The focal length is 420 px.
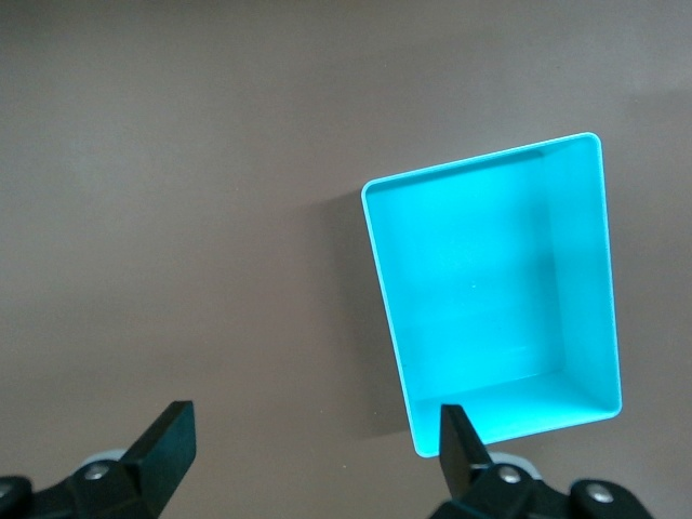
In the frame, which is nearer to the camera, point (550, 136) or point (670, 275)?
point (550, 136)

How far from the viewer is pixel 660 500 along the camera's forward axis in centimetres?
61.6

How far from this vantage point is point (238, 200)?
0.51m

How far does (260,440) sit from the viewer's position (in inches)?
22.73

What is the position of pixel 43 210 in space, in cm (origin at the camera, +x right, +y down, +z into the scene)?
(-37.1, -6.2, 50.4)

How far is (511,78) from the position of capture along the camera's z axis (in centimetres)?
48.7

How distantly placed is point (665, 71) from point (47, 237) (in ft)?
2.53

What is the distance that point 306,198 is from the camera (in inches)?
20.07

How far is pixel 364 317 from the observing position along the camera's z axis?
21.40 inches

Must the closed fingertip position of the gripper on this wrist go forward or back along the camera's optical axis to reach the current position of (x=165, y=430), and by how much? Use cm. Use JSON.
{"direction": "back", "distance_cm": 3.7}

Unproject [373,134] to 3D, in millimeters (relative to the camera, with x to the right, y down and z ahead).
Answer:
(30, -150, 496)

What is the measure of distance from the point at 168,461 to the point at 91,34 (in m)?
0.52

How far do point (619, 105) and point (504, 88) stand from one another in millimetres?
142

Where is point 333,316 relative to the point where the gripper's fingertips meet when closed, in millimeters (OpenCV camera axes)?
(-9, 11, 378)

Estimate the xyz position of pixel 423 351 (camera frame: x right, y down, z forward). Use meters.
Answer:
(0.099, 0.121, 0.556)

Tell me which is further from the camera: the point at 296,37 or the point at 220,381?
the point at 220,381

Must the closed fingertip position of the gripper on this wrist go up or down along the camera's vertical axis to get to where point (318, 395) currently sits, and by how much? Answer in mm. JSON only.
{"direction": "down", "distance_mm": 121}

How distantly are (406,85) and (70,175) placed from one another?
1.353 feet

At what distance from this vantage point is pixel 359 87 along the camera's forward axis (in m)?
0.48

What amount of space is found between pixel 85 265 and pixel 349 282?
0.33 m

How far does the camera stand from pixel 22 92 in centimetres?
47.6

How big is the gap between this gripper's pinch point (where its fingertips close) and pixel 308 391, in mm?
419

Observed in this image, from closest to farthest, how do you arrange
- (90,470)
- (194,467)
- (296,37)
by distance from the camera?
(90,470), (296,37), (194,467)

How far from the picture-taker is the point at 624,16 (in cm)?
47.7

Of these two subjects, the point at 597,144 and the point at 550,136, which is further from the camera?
the point at 550,136

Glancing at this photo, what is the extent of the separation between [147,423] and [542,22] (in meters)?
0.71

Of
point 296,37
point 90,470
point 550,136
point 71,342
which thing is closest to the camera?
point 90,470
